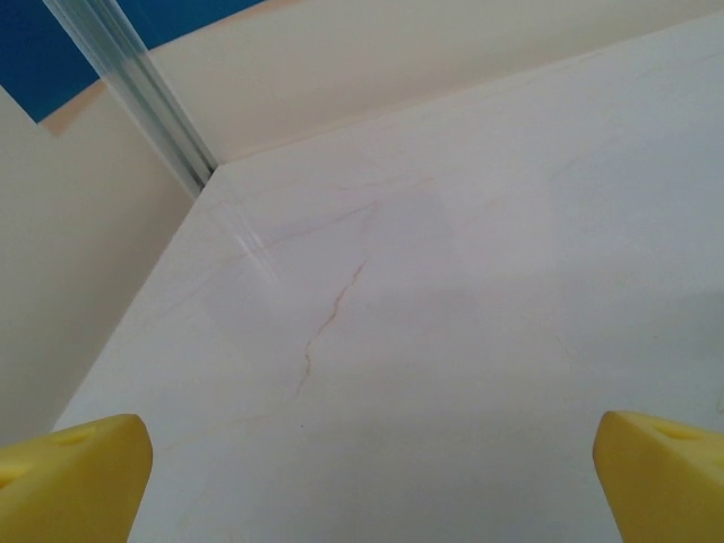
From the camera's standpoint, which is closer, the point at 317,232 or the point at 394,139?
the point at 317,232

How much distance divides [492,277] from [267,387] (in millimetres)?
137

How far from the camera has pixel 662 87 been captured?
30.9 cm

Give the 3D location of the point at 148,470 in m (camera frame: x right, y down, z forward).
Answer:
(-0.046, 0.043, 0.095)

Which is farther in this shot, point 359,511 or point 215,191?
point 215,191

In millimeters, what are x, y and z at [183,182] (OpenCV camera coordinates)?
(-217, -107, 537)

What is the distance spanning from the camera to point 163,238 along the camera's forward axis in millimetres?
496

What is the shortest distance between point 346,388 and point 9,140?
0.35m

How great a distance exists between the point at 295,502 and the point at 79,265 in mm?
326

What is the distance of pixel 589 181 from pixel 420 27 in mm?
244

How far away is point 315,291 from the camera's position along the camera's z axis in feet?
0.95

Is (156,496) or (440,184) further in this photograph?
(440,184)

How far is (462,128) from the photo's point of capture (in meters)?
0.37

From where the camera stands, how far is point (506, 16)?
15.68 inches

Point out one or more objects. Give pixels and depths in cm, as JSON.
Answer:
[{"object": "metal corner post", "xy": [141, 95], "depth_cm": 48.1}]

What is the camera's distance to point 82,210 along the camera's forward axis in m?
0.41

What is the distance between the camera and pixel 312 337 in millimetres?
261

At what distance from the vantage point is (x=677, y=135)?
0.881ft
